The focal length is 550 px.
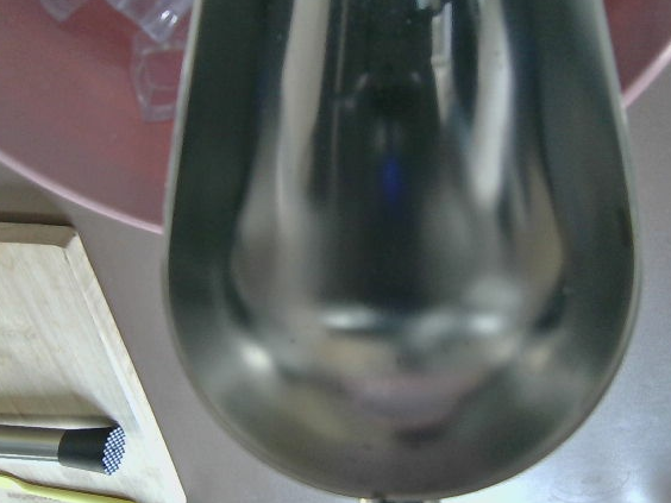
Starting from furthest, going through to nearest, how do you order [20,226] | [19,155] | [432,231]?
[20,226], [19,155], [432,231]

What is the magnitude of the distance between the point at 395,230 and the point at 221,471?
426 mm

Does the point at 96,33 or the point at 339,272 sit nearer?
the point at 339,272

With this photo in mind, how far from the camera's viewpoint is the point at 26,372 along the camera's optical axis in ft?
1.169

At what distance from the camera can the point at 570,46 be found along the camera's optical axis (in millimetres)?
99

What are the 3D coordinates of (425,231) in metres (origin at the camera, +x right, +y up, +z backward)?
(0.017, 0.004, -0.105)

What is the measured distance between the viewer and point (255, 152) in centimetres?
10.8

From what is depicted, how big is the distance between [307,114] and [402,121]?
18 mm

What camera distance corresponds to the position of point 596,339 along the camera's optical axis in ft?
0.363

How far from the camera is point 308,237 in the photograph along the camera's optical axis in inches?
4.27

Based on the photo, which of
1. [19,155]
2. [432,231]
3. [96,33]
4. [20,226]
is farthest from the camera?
[20,226]

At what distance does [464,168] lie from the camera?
0.103 m

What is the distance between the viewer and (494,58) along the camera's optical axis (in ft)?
0.317

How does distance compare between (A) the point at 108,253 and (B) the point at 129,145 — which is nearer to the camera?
(B) the point at 129,145

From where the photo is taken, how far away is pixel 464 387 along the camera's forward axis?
11.3 cm

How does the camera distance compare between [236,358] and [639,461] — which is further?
[639,461]

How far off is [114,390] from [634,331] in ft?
1.075

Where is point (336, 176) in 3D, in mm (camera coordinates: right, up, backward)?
(0, 14, -104)

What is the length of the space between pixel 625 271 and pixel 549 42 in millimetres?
51

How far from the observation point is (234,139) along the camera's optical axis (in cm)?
10.9

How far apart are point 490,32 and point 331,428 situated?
8.1cm

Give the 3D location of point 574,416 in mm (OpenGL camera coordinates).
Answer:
(51, -35, -116)

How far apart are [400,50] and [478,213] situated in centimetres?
3.4
